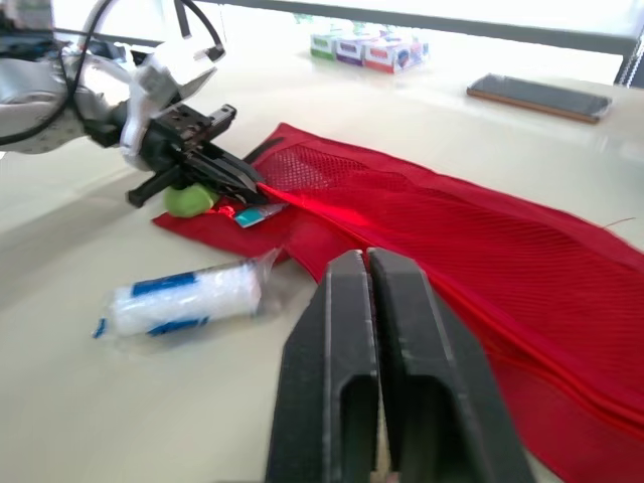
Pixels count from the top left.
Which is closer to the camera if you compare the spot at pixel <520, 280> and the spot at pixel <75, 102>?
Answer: The spot at pixel <520, 280>
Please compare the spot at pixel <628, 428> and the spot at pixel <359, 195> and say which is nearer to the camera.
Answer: The spot at pixel <628, 428>
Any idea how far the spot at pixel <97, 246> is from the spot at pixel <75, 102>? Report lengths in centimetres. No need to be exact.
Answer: Approximately 11 cm
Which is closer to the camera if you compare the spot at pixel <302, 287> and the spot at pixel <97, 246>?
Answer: The spot at pixel <302, 287>
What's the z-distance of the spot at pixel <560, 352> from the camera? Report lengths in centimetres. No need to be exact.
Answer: Approximately 20 cm
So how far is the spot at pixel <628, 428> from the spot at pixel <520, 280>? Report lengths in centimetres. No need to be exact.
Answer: Approximately 9 cm
